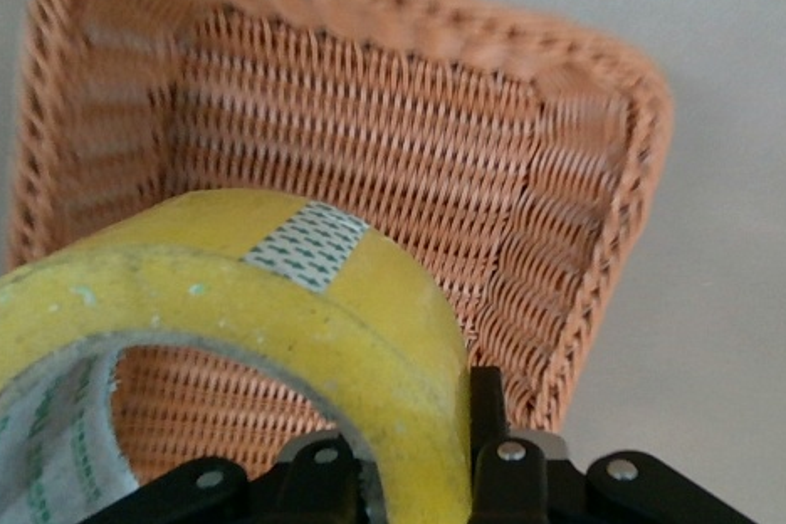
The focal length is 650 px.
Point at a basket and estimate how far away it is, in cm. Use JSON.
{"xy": [200, 54], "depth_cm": 29.4}
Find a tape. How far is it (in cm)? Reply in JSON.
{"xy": [276, 281], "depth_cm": 10.6}
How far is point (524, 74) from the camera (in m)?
0.299
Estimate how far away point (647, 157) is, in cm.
25.5
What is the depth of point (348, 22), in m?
0.281
